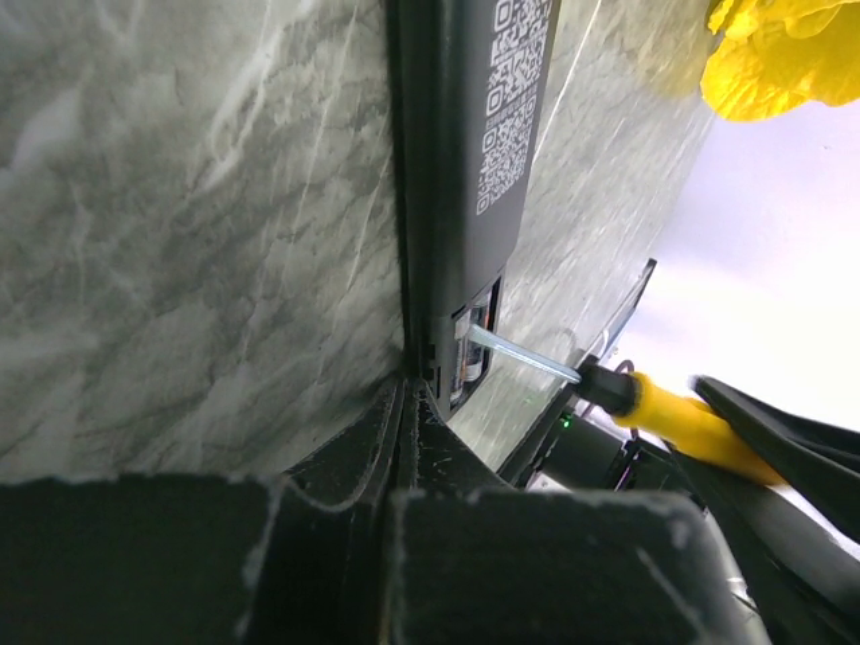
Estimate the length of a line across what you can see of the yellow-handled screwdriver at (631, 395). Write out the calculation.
Actual size ≈ 1.8 cm
Edge pixels: (618, 424), (641, 374)
Size in pixels = √((641 - 618)² + (424 - 374)²) = 55 px
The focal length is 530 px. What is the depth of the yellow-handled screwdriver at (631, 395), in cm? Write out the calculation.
Depth = focal length × actual size / size in pixels = 530 × 1.8 / 55 = 17.3 cm
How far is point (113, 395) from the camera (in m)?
0.072
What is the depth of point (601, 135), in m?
0.204
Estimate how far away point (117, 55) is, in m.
0.052
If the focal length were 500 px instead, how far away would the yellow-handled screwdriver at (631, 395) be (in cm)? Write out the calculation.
Depth = focal length × actual size / size in pixels = 500 × 1.8 / 55 = 16.4 cm
